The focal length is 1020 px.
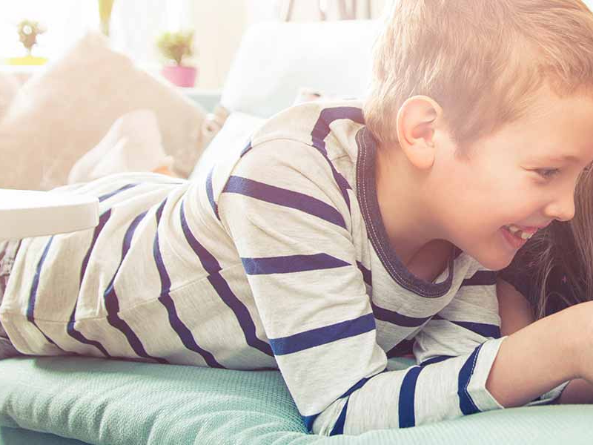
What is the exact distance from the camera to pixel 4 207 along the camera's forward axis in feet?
2.22

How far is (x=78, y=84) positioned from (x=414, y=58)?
133 cm

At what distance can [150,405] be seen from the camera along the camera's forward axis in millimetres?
903

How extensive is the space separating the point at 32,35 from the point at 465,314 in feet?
6.89

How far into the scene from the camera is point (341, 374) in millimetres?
848

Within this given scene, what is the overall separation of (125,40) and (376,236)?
8.13 ft

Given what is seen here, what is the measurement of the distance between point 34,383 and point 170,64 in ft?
6.41

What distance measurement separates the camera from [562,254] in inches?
43.6

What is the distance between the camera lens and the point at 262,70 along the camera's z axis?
2100mm

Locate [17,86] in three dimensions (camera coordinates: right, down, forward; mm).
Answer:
(-565, -280, 2219)

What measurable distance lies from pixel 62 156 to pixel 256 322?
3.89 ft

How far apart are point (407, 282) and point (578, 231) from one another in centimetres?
24

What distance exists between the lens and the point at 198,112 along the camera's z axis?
216 cm

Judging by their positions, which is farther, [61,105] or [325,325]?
[61,105]

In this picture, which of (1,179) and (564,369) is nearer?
(564,369)

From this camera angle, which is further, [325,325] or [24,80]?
[24,80]

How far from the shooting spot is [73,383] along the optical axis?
40.2 inches

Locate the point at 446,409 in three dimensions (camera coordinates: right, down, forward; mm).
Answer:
(122, 153, 826)

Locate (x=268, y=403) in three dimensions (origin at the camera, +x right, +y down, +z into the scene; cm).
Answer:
(-2, 16, 93)

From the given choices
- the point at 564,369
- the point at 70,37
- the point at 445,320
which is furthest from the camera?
the point at 70,37

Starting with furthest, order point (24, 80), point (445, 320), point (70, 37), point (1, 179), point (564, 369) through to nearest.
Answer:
point (70, 37), point (24, 80), point (1, 179), point (445, 320), point (564, 369)

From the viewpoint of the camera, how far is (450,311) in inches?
41.9

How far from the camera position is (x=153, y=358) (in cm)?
113
